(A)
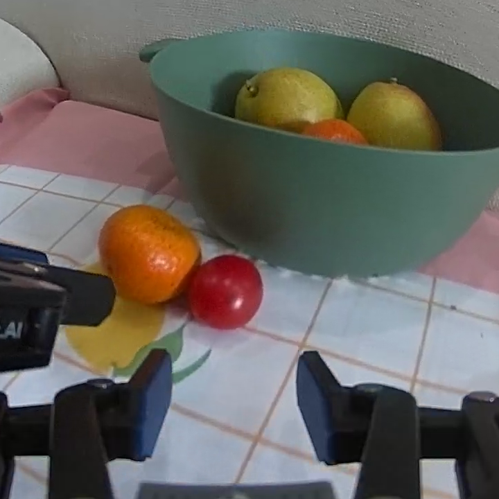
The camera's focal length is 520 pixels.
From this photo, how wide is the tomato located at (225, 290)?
approximately 27 mm
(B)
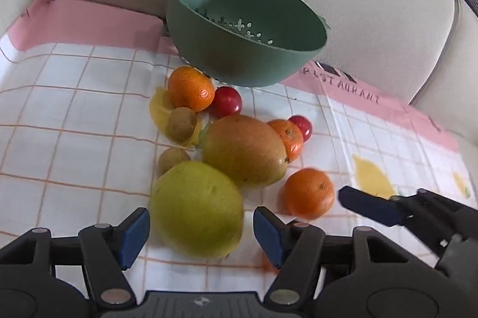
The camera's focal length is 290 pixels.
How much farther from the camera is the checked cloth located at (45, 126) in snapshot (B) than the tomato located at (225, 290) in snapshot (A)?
43 mm
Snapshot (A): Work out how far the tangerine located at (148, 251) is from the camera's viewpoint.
approximately 187 mm
